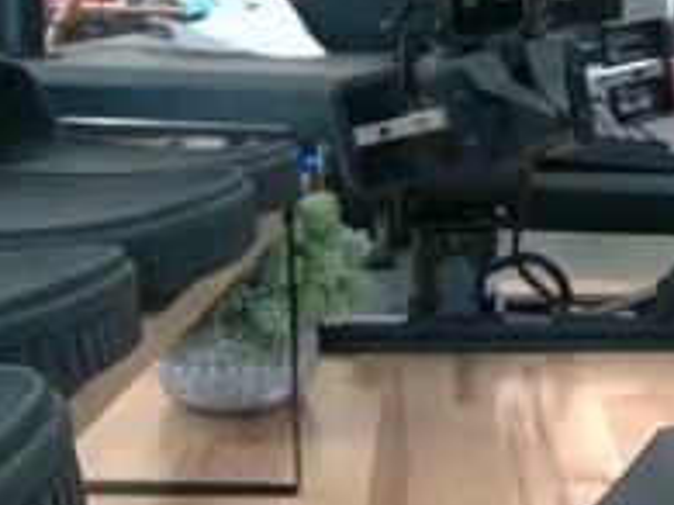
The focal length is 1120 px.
Input: Are the camera and point (x=457, y=108) separated by more than 1 m? (Y/N)
Output: N
Input: Am I right that point (x=236, y=164) is closer to the camera than point (x=19, y=409), or not? (Y/N)
Output: N
Input: Going by depth from the camera, is point (x=191, y=191) the nearer one relative to point (x=243, y=84)? (Y/N)
Output: Y
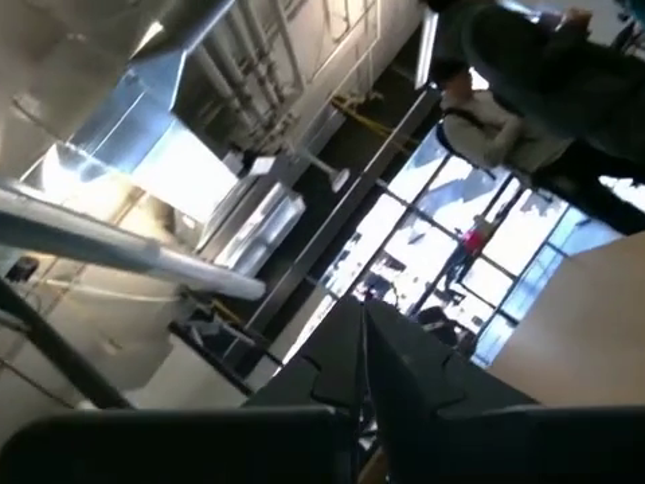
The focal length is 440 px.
Input: Are the camera and point (x=207, y=205) separated by more than 5 m? (Y/N)
Output: N
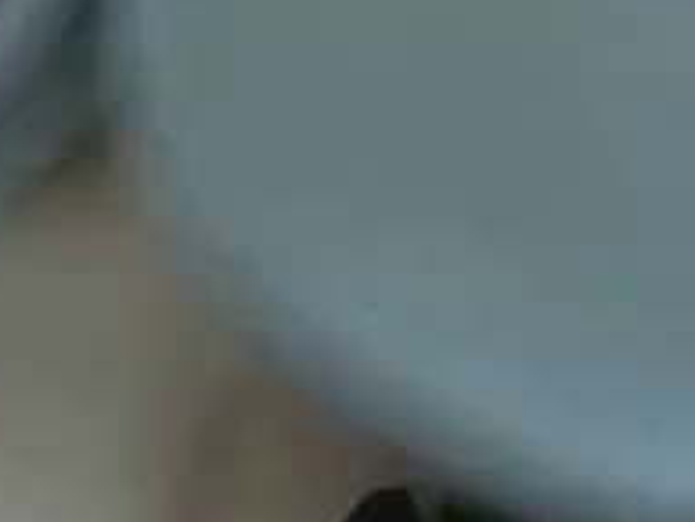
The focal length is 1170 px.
Input: Are the camera and point (x=624, y=423) separated by more than 0.04 m? (Y/N)
Output: Y
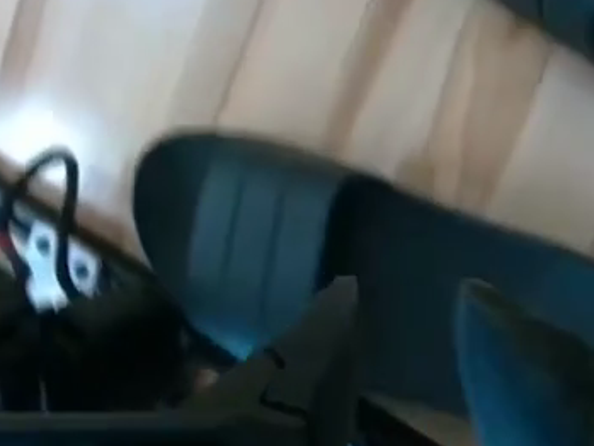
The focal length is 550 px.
Input: Are the camera and point (x=373, y=109) separated by more than 0.5 m? (Y/N)
Output: N
